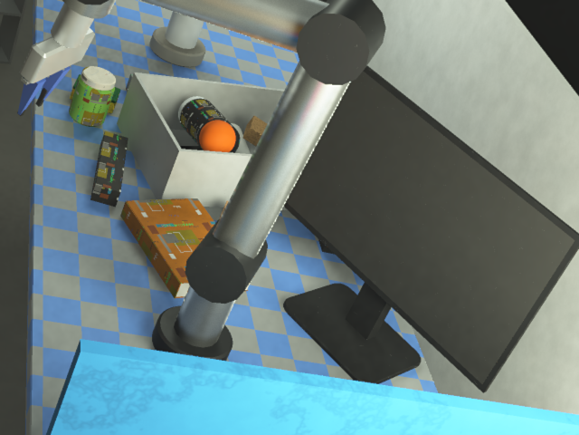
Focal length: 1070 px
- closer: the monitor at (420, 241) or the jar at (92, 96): the monitor
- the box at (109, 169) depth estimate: 192 cm
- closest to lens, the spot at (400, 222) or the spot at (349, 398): the spot at (349, 398)
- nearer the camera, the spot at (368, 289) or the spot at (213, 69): the spot at (368, 289)
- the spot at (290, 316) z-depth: 182 cm
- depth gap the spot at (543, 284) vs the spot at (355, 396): 30 cm
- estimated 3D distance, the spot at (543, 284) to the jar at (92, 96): 94 cm
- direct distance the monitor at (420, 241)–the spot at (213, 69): 94 cm
